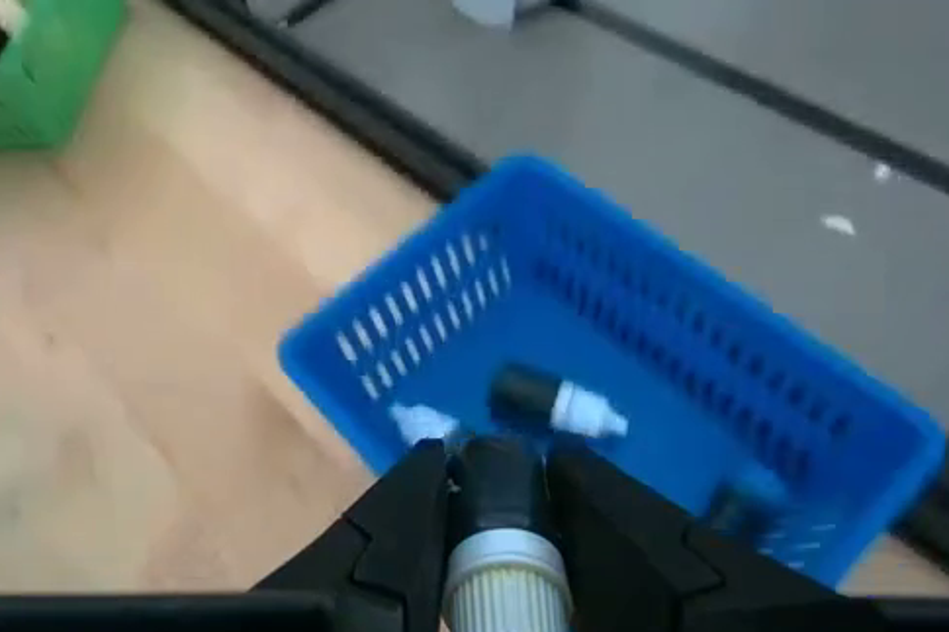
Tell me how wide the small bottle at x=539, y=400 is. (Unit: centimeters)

~1.7 centimeters

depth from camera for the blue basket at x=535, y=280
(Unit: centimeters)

~25.0 centimeters

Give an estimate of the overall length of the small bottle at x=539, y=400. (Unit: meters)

~0.044 meters

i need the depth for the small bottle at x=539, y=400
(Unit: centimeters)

~21.5 centimeters

